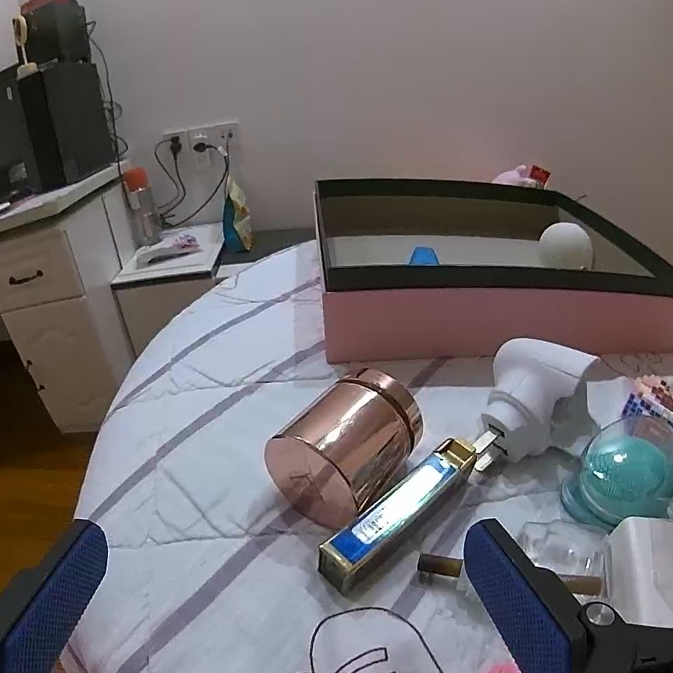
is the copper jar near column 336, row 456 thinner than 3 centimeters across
Nope.

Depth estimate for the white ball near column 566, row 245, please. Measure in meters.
I'd estimate 0.229 meters.

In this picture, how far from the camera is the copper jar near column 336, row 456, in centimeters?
14.8 centimeters, roughly.

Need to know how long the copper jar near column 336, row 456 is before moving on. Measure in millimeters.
65 millimeters or so.

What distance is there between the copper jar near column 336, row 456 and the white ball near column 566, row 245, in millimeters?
Estimated: 225 millimeters.

